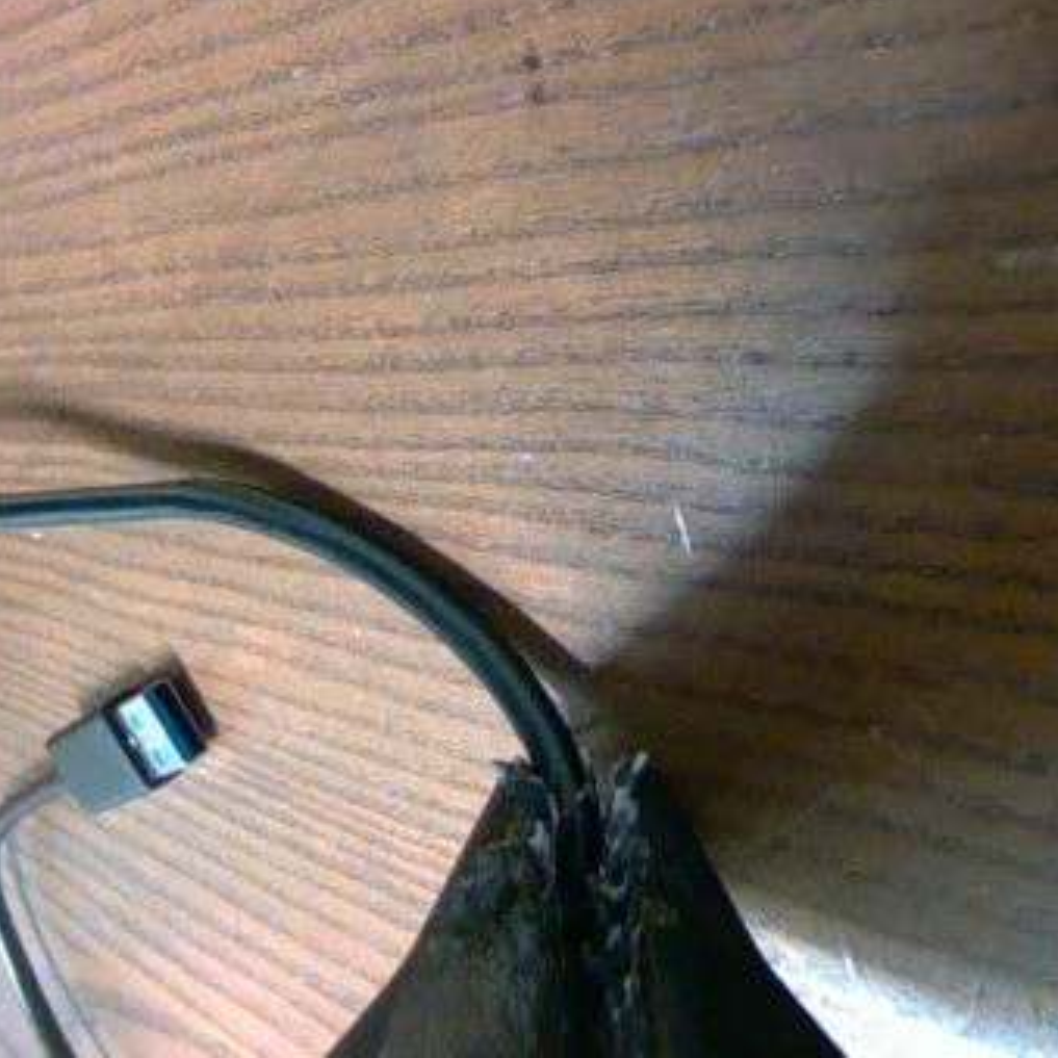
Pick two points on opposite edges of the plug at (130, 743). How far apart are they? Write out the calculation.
Real span ~ 1.4 cm
Opposite edges: (109, 703), (155, 788)
Span in the image = sqrt((155 - 109)**2 + (788 - 703)**2) = 97 px
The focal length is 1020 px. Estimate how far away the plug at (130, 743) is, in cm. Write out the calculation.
Depth = focal length * real span / span in the image = 1020 * 1.4 / 97 = 14.7 cm
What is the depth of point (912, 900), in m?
0.08
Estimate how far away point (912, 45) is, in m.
0.06
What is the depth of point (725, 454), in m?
0.08
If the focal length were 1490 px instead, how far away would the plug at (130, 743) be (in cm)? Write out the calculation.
Depth = focal length * real span / span in the image = 1490 * 1.4 / 97 = 21.5 cm
